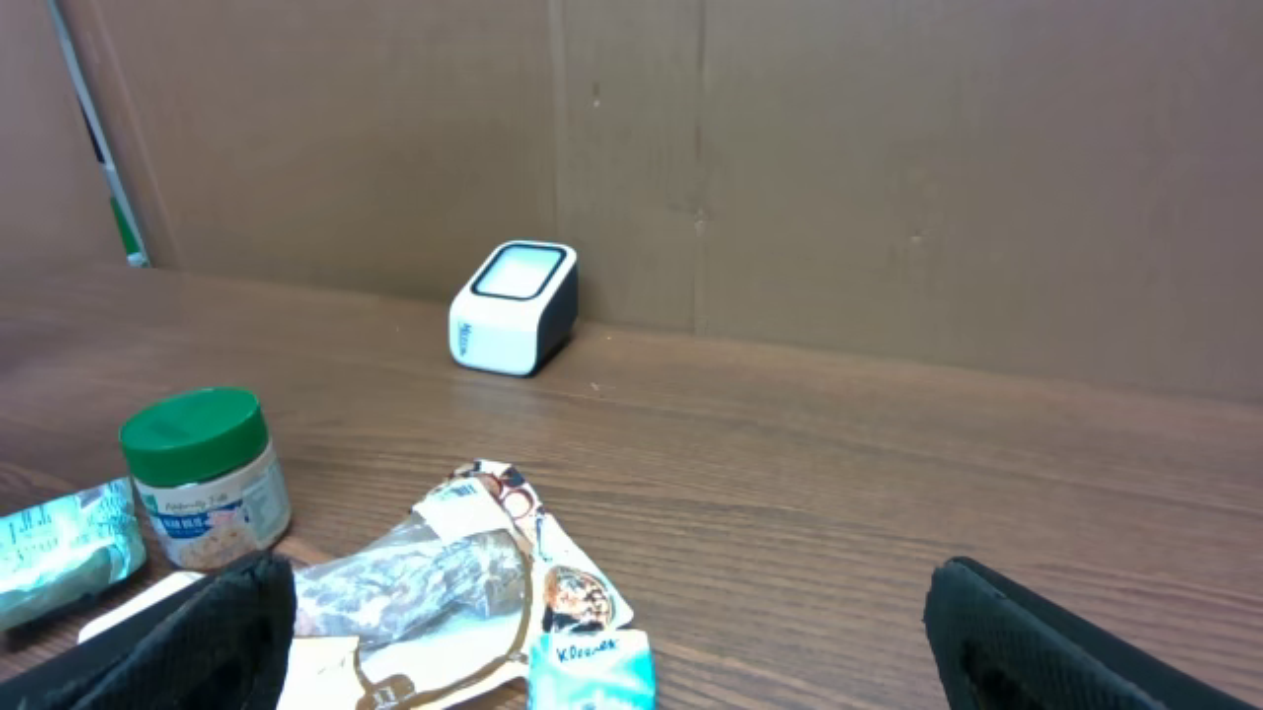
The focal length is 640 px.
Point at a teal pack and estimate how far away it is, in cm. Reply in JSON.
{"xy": [589, 667], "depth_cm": 26.6}
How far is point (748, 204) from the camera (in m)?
0.589
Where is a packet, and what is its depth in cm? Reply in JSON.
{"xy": [427, 612], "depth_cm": 30.3}
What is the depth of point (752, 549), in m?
0.370
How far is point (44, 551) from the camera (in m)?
0.335
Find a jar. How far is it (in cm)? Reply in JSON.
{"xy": [200, 452], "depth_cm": 32.8}
